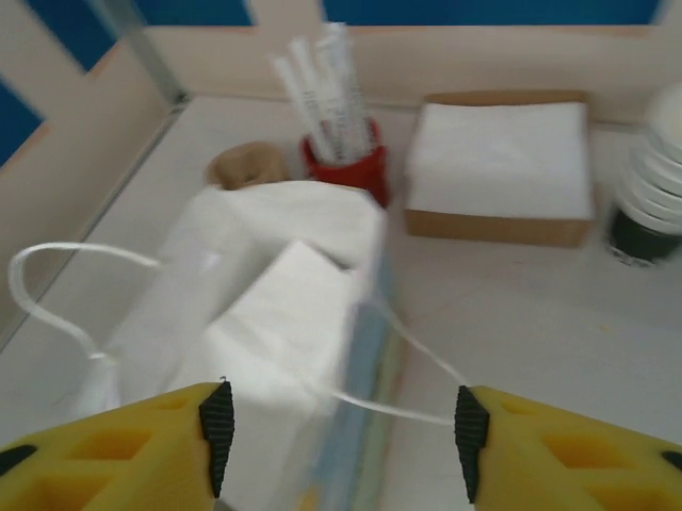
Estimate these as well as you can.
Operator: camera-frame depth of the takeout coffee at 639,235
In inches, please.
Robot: Maybe 15.8 in.
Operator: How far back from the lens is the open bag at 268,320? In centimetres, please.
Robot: Somewhere near 30.9 cm.
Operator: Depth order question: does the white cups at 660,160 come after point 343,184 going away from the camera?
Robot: no
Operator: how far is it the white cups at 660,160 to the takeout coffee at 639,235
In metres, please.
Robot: Around 0.093 m, point to point.
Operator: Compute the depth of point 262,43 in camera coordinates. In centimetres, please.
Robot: About 69.6 cm from the camera.
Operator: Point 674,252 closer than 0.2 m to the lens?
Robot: no
